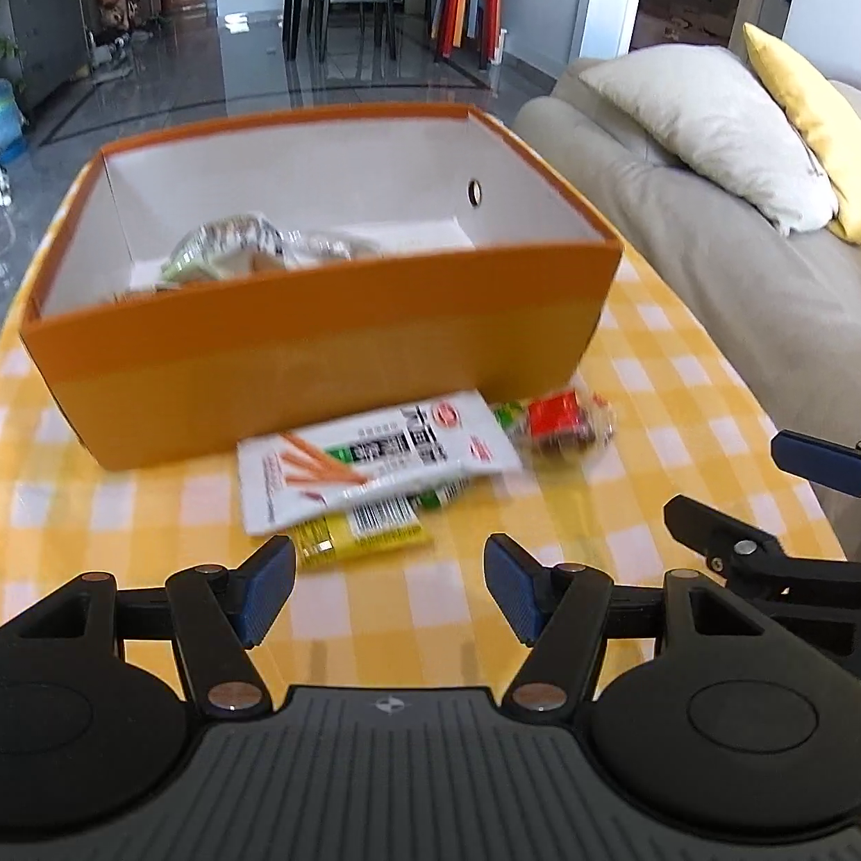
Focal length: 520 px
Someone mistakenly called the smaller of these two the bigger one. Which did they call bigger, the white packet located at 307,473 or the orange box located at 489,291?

The white packet.

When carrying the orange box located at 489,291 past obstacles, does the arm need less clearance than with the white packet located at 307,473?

No.

